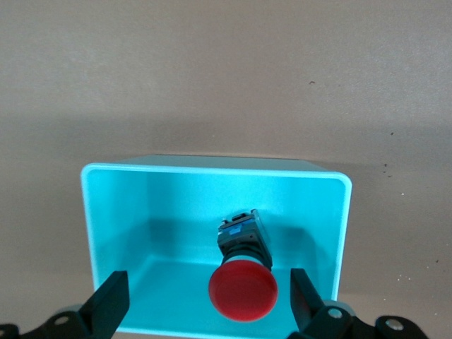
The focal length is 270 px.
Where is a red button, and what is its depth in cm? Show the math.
Position in the image: (242, 285)
Edge pixels: (209, 290), (277, 290)
Span in pixels = 277 - 209 = 68 px
Real span ≈ 3.6 cm
Distance from the camera = focal length * real span / span in pixels = 270 * 3.6 / 68 = 14.3 cm
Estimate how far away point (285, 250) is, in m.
0.222
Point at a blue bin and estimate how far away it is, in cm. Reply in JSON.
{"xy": [156, 208], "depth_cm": 22.4}
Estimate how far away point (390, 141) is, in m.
0.197
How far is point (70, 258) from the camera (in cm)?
24.3
